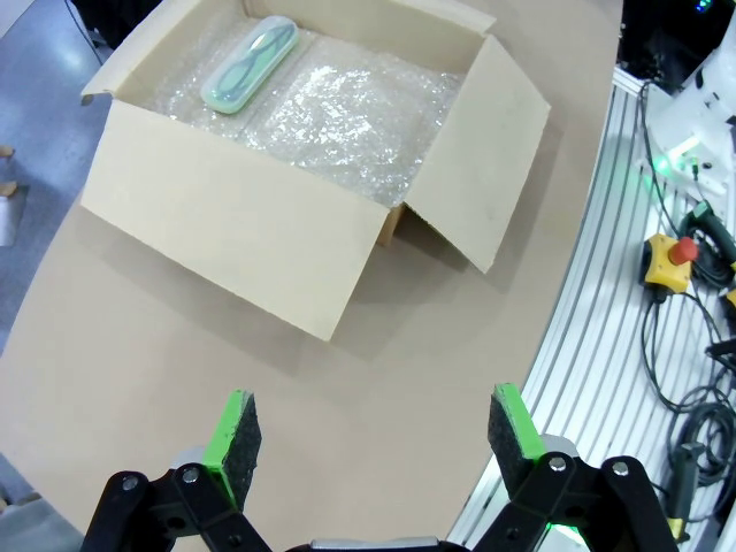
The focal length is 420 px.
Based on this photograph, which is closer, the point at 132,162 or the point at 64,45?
the point at 132,162

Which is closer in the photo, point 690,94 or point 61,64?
point 690,94

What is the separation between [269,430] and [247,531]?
343mm

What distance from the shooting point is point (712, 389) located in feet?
1.786

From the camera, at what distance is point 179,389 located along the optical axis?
1.331 ft

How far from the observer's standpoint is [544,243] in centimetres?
45.3

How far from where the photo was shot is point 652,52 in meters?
1.621

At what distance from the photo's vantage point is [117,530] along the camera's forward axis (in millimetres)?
72

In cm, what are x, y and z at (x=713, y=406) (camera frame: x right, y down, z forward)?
(61.1, 21.9, 52.8)

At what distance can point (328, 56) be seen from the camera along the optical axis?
499mm

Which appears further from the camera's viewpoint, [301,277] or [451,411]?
[451,411]

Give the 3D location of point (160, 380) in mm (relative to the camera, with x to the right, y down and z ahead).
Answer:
(-225, 106, 407)

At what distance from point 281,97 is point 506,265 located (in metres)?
0.340

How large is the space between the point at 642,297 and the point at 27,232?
2.132 metres

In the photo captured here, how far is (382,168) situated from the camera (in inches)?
17.97

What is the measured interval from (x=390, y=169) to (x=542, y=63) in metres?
0.309

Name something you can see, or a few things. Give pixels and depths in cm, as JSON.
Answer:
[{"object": "aluminium rail", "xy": [587, 289], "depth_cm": 59.1}, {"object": "yellow stop button", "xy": [667, 259], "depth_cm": 54.9}]

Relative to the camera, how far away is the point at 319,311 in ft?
1.200
